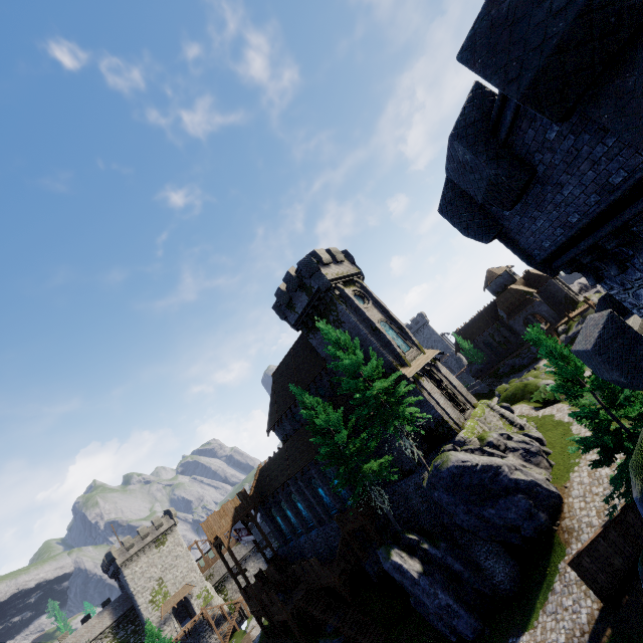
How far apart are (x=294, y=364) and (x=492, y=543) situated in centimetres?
2399

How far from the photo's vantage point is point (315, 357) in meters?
33.7

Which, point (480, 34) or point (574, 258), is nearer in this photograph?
point (480, 34)

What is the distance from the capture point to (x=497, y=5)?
430 cm

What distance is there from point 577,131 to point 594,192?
1185mm

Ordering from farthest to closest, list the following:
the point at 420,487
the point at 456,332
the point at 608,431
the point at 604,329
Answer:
the point at 456,332, the point at 420,487, the point at 608,431, the point at 604,329

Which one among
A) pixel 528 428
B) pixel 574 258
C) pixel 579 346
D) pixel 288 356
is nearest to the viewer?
pixel 574 258

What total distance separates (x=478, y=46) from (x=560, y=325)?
56892mm

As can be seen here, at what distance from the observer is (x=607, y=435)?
1459 centimetres

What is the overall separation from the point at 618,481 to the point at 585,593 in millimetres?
6389

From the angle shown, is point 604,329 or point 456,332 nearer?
point 604,329

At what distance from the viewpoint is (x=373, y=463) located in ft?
78.9

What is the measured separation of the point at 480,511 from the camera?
19984mm

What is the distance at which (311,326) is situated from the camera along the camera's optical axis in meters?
32.2

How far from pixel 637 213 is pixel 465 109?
3690mm

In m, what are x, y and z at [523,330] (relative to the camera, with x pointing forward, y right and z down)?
(55.22, 34.77, 1.47)

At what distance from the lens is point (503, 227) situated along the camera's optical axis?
873cm

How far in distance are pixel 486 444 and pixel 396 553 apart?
32.7ft

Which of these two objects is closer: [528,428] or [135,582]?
[528,428]

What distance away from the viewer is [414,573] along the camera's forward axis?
2119 centimetres

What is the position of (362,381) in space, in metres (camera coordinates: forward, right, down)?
(22.80, 2.89, 4.24)

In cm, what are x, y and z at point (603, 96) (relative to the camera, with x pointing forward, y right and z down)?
(418, 367, -292)

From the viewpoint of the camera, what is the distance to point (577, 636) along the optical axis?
14.7m
